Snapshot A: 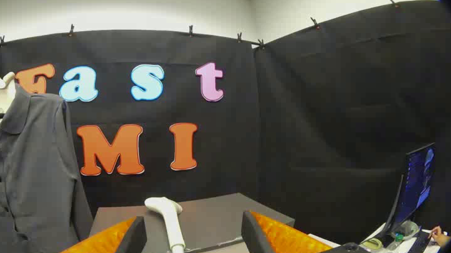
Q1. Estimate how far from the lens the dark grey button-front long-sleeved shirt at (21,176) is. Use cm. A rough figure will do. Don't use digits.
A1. thirty centimetres

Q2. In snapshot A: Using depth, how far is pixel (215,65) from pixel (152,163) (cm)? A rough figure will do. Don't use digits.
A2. eighty-nine centimetres

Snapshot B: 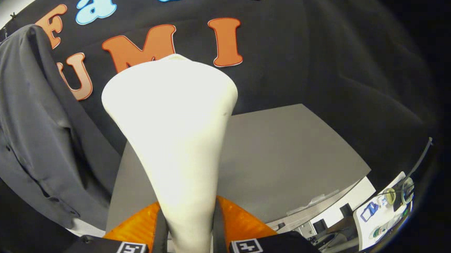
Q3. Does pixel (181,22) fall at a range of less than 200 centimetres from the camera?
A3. yes

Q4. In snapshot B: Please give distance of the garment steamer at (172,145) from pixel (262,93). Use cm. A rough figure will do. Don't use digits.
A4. one hundred six centimetres

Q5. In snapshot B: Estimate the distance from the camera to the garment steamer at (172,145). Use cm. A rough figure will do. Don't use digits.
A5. ten centimetres

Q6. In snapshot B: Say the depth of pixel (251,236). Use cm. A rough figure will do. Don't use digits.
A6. eight centimetres

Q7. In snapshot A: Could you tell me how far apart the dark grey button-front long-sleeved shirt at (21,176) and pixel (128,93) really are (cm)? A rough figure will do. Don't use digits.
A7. ninety centimetres

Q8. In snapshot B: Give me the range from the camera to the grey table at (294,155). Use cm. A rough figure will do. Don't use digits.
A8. thirty-four centimetres

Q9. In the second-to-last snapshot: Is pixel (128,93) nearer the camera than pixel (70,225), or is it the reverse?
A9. pixel (70,225)

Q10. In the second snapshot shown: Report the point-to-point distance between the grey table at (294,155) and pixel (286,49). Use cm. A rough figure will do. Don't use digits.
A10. ninety centimetres

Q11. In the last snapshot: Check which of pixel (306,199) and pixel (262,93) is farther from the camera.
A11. pixel (262,93)

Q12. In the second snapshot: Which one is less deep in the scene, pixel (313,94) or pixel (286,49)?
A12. pixel (286,49)

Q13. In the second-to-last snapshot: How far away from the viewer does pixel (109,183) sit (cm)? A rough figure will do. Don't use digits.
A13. one hundred one centimetres

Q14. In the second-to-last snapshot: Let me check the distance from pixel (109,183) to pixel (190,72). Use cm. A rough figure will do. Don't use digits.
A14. ninety-seven centimetres

